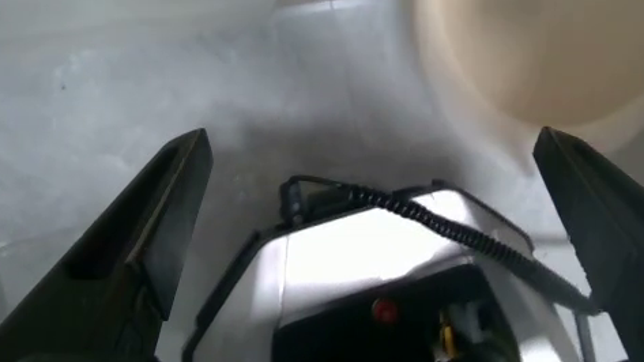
From the camera's viewpoint, is the spot at (157, 0) closer in than the spot at (345, 342)?
[A] No [B] Yes
Answer: B
Would you say the spot at (17, 238) is behind the spot at (518, 321), depth-wise, from the camera's view?
[A] Yes [B] No
Answer: A
I want to know how far the spot at (234, 124) is from the spot at (48, 21).
[A] 158 mm [B] 78 mm [C] 318 mm
Answer: C
How far does the spot at (48, 21) lie from the point of view of this shot?
[A] 400 mm [B] 617 mm
Answer: A
Check whether the distance from the camera to the spot at (537, 192) is below 1000 mm.
[A] Yes [B] No
Answer: A
Camera distance of the spot at (234, 124)?
[A] 185 mm [B] 693 mm [C] 96 mm [D] 359 mm
Answer: B
